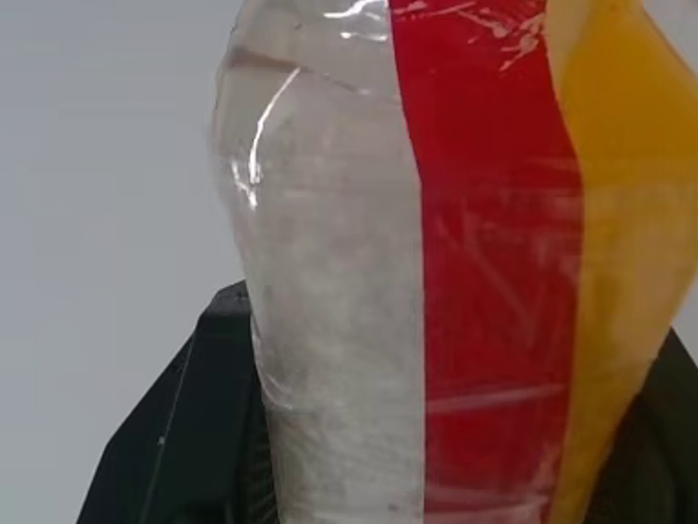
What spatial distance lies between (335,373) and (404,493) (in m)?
0.01

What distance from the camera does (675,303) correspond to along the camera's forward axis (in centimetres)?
6.5

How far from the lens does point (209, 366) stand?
7.1 cm

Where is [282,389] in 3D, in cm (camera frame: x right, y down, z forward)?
(-0.6, 1.2, 6.9)

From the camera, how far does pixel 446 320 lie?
2.40 inches

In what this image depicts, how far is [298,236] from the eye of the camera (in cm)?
6.1

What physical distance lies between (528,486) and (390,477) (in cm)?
1.3

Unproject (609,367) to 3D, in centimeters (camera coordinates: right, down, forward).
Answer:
(2.3, 0.9, 6.4)

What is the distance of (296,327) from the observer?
0.07 meters

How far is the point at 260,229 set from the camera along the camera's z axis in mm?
61

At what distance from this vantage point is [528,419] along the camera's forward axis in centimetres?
6.5

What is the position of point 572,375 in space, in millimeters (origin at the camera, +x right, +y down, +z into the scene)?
(20, 10, 63)

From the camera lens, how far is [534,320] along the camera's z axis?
0.06 metres

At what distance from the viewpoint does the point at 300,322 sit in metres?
0.07
